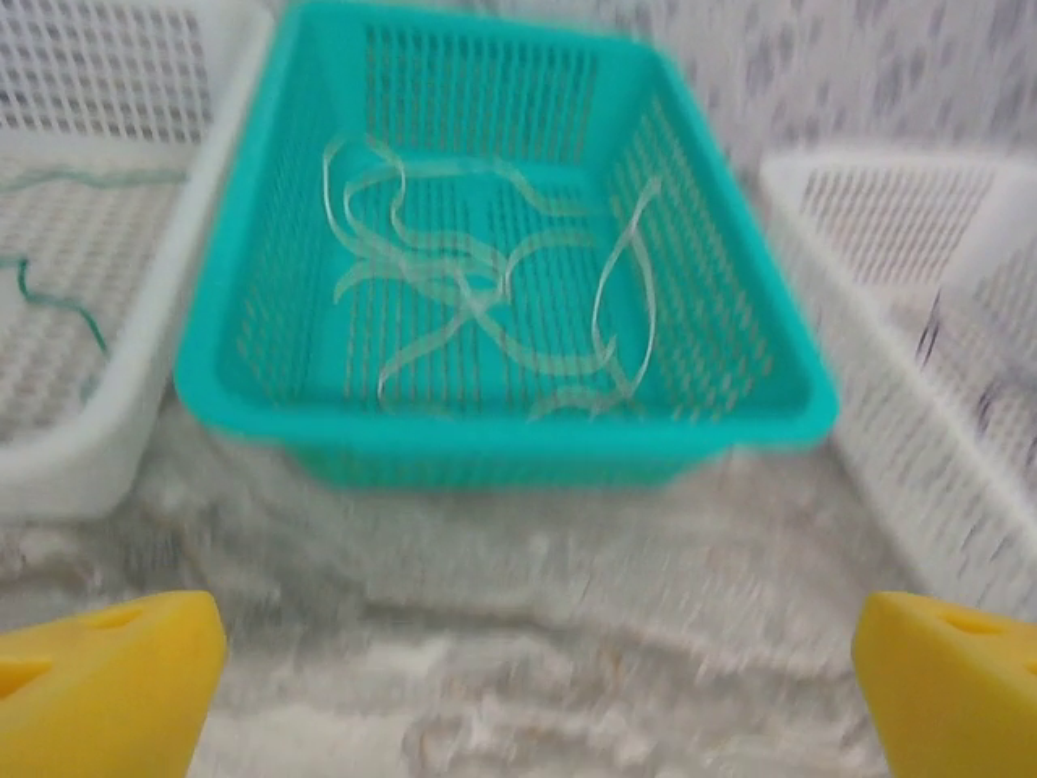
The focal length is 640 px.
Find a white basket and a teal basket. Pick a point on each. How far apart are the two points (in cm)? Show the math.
White basket: at (127, 85), depth ≈ 41.1 cm
Teal basket: at (592, 117), depth ≈ 48.2 cm
Difference across the image ≈ 31.1 cm
Depth difference = 48.2 - 41.1 = 7.1 cm
Total distance = √(difference across the image² + depth difference²) = √(31.1² + 7.1²) = 31.9 cm
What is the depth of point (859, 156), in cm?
40.5
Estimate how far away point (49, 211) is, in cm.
39.5
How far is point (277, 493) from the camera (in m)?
0.310
